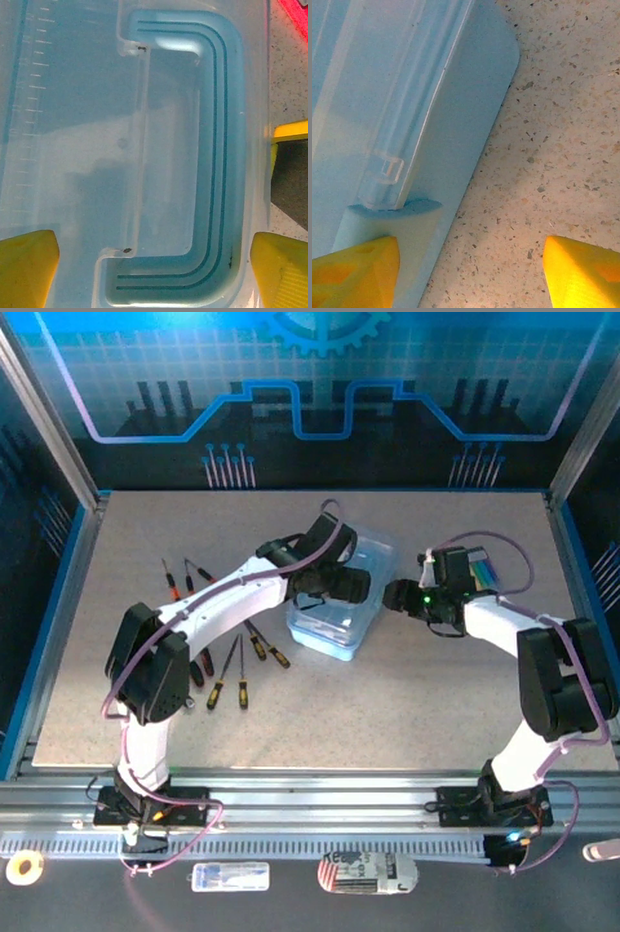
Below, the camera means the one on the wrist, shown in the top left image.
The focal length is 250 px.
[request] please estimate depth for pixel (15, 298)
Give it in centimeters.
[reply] 6.8 cm
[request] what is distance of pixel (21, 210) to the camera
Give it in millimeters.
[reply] 205 mm
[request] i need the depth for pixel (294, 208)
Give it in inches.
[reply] 5.5 in
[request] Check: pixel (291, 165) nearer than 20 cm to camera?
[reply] yes
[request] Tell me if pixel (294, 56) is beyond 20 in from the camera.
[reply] no
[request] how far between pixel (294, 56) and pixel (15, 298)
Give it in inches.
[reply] 13.1 in
